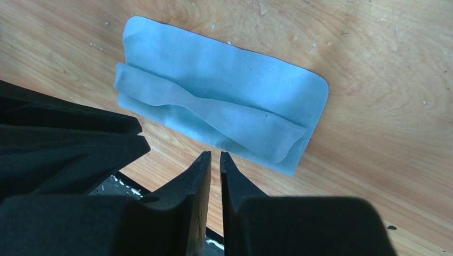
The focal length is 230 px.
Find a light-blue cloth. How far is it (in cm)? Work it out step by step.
Pixel: (222, 93)
Edges: (125, 57), (314, 128)
Apparent size = √((314 - 125)² + (128 - 57)²) = 202 px
True size ≈ 13.8 cm
Distance from the camera = focal length · true size / apparent size = 230 · 13.8 / 202 = 15.7 cm
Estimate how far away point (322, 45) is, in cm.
11.5
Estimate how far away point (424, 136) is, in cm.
11.3
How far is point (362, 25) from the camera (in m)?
0.105
